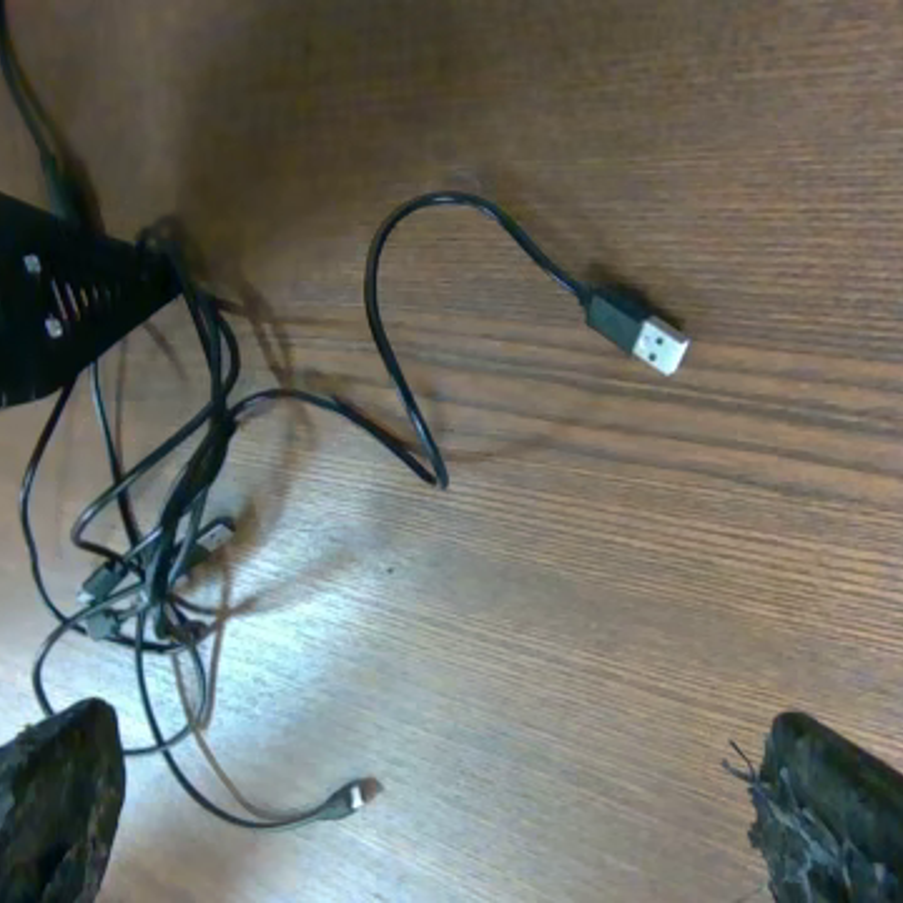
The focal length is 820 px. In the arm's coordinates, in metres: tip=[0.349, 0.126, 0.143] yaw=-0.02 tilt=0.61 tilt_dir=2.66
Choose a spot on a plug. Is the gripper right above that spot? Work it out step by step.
Plug: pixel (620, 314)
Where the gripper would land: (748, 497)
Error right in the picture ≈ -0.035 m
Error up in the picture ≈ 0.049 m
Picture right, in the arm's axes = (cos(yaw), sin(yaw)) = (cos(-0.02), sin(-0.02)) = (1.000, -0.020)
Picture up, in the arm's axes = (-sin(yaw), cos(yaw)) = (0.020, 1.000)
Move = error right × picture right + error up × picture up = -0.035 × (1.000, -0.020) + 0.049 × (0.020, 1.000) = (-0.034, 0.050) m
Target = tip + move = (0.349, 0.126) + (-0.034, 0.050) = (0.315, 0.176) m
Distance to move = √((-0.034)² + 0.050²) = 0.060 m
Lined up (within 0.02 m)? 0.060 ≥ 0.02, so no
